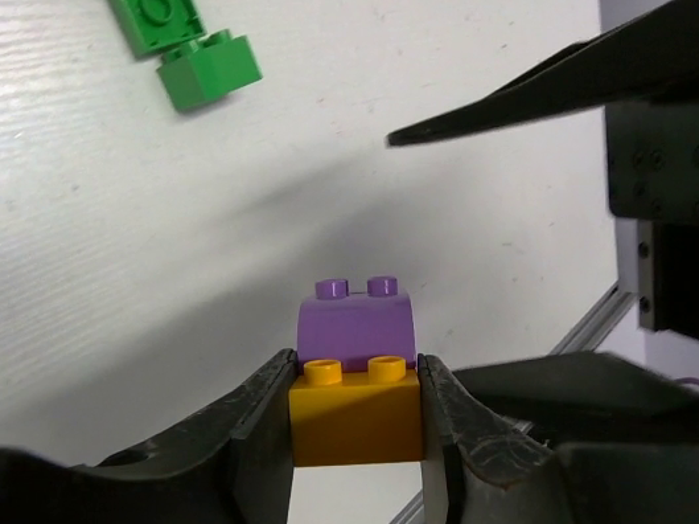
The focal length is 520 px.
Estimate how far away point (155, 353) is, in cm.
24.9
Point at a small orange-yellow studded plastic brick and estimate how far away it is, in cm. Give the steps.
Location: (352, 417)
Edge pixels: (353, 374), (358, 464)
Apparent span = sqrt((358 - 353)**2 + (464 - 374)**2) = 90 px
Physical span ~ 2.2 cm
Distance from the camera = focal length * physical span / apparent span = 520 * 2.2 / 90 = 12.7 cm
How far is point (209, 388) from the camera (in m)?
0.272
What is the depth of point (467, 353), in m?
0.437
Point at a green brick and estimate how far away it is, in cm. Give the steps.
Location: (201, 70)
Edge pixels: (165, 86), (251, 50)
Apparent span = sqrt((251 - 165)**2 + (86 - 50)**2) = 93 px
Physical span ~ 4.2 cm
Distance from the camera = focal length * physical span / apparent span = 520 * 4.2 / 93 = 23.5 cm
